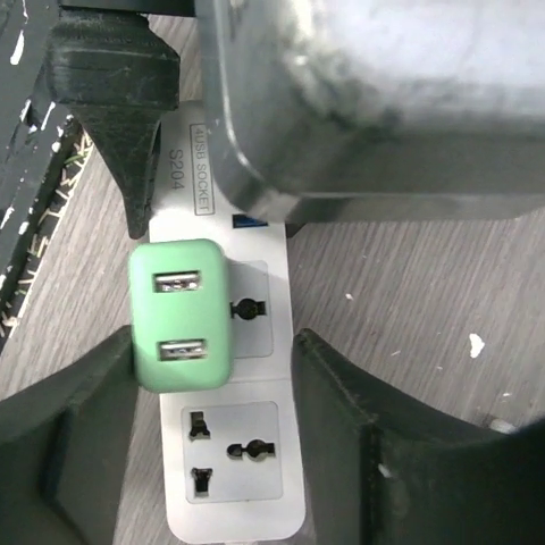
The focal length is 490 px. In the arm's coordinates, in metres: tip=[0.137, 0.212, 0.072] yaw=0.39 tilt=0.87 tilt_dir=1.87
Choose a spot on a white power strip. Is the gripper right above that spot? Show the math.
White power strip: pixel (251, 508)
Where the gripper would land: (213, 338)
Gap right in the image ≈ 0.015 m
Gap up in the image ≈ -0.061 m
Image right, in the arm's axes = (cos(yaw), sin(yaw)) = (cos(0.39), sin(0.39)) = (0.925, 0.380)
Image up, in the arm's axes = (-sin(yaw), cos(yaw)) = (-0.380, 0.925)
Move = gap right * image right + gap up * image up = 0.015 * (0.925, 0.380) + (-0.061) * (-0.380, 0.925) = (0.037, -0.051) m
Goal = tip + move = (0.137, 0.212) + (0.037, -0.051) = (0.174, 0.161) m
Length of the move = sqrt(0.037^2 + (-0.051)^2) = 0.063 m
Lined up (within 0.02 m)? 0.063 >= 0.02, so no
